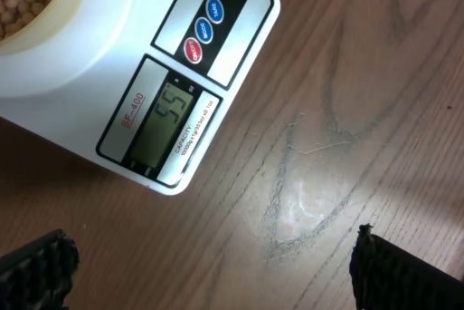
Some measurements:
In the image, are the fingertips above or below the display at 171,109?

Below

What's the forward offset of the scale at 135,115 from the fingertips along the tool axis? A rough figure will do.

10 centimeters

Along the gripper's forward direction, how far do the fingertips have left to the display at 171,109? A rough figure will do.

11 centimeters

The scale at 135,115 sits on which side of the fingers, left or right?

Left

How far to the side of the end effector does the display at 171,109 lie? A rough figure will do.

Left by 3 centimeters

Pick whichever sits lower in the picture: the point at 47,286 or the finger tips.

The point at 47,286

